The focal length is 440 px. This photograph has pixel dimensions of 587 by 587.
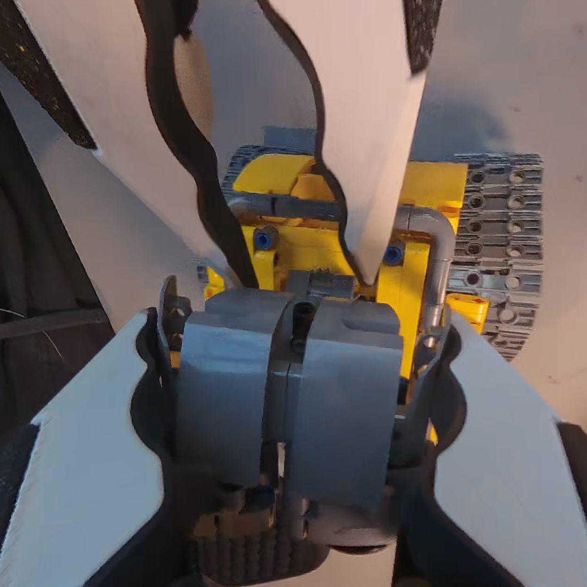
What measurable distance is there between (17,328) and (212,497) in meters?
0.273

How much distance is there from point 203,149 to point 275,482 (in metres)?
0.091

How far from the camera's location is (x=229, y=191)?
0.578ft

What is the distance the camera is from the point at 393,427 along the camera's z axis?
107 millimetres

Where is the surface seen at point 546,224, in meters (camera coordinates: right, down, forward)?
(0.135, -0.035, 0.235)

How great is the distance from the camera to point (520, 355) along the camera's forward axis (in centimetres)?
26.3

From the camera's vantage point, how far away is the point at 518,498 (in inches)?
2.66

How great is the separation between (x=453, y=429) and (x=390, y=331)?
31 mm

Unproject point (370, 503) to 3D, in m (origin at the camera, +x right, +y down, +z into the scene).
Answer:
(0.019, 0.052, 0.101)

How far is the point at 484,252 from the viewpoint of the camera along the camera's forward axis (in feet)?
0.580

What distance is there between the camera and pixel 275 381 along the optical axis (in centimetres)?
10.7

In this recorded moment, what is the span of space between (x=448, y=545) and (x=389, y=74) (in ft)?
0.293

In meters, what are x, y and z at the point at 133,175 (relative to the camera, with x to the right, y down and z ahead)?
(-0.041, -0.029, 0.117)

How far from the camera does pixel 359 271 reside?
13.5cm

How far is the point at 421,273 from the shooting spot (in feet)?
0.498

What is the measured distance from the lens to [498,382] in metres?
0.096
